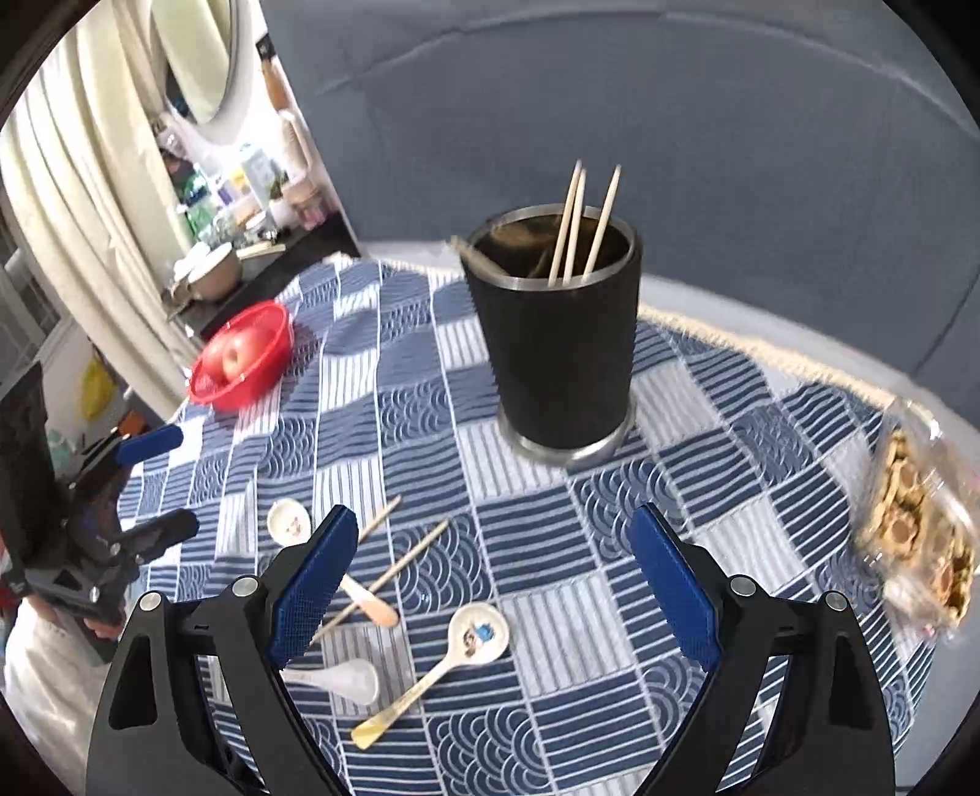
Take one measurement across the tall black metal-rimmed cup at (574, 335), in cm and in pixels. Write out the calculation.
True span ≈ 9.4 cm
Endpoints: (482, 331), (634, 339)
Apparent span = sqrt((634 - 482)^2 + (339 - 331)^2) = 152 px
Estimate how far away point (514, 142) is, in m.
0.350
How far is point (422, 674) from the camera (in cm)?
21.1
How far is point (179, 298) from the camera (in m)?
0.558
